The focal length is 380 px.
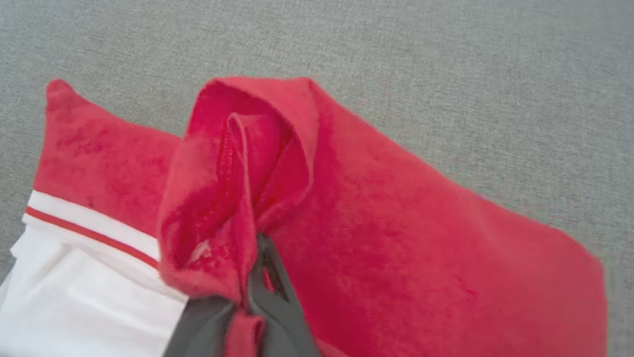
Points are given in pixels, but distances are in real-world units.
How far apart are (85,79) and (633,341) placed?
1.022 ft

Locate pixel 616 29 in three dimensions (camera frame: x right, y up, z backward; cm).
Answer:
(18.1, 8.9, -27.0)

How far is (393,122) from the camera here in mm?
218

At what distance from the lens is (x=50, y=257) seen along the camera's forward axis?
0.493 ft

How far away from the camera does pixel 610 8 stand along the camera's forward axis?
28.2 centimetres

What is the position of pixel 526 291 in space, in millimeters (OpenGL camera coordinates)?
(87, -47, -166)

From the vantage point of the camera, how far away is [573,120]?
22.5 cm

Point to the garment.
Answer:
(416, 251)

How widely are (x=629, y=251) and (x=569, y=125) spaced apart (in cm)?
7.1

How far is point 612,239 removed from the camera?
0.619 ft

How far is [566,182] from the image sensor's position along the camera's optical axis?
20.3cm

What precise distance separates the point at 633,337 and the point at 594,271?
0.099 ft

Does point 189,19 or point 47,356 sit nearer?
point 47,356

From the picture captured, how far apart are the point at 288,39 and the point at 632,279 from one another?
0.708ft

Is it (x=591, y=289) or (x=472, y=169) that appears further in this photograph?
(x=472, y=169)

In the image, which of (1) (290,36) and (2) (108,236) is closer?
(2) (108,236)

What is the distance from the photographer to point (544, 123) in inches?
8.73

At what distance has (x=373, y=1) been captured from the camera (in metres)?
0.274
